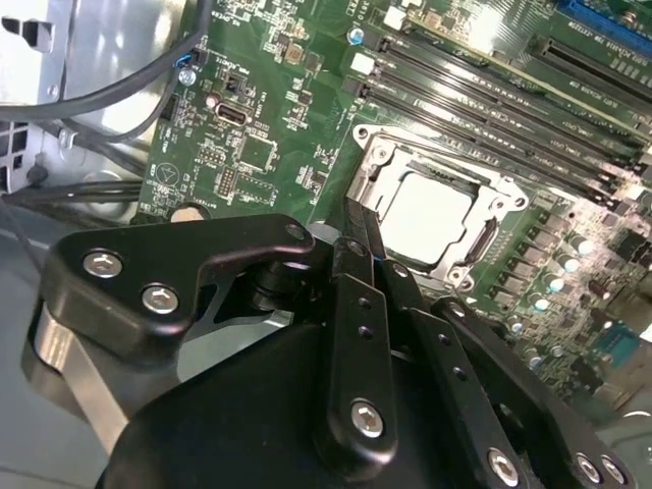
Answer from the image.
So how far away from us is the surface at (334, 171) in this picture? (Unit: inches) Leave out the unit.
8.4
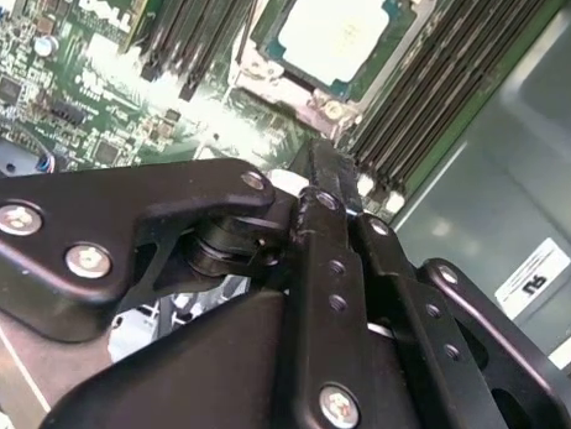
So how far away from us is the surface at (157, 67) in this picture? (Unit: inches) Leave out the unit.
9.3
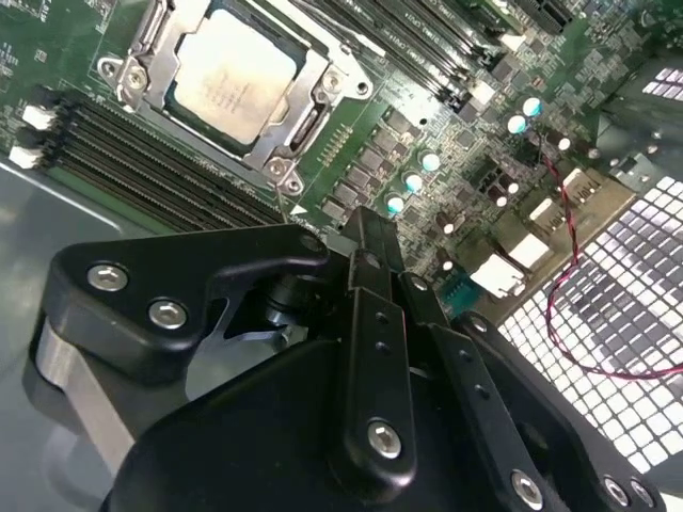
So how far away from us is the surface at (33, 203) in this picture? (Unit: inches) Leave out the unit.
7.5
